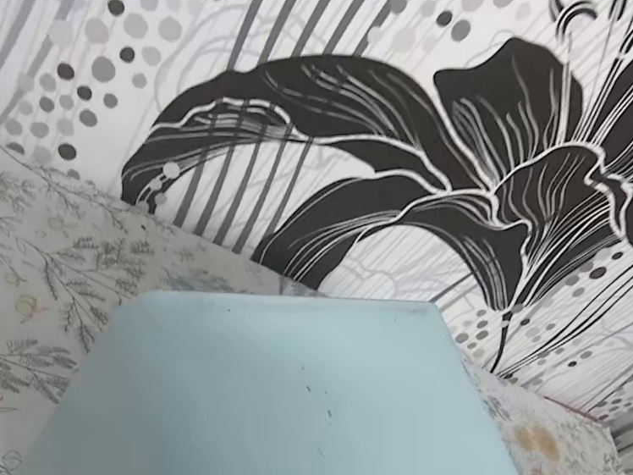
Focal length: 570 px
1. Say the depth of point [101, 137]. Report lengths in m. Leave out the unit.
0.415
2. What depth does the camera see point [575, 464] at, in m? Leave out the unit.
0.620
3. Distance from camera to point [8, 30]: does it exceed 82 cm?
no
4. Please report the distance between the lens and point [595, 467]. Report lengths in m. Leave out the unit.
0.644
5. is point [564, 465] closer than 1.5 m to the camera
yes
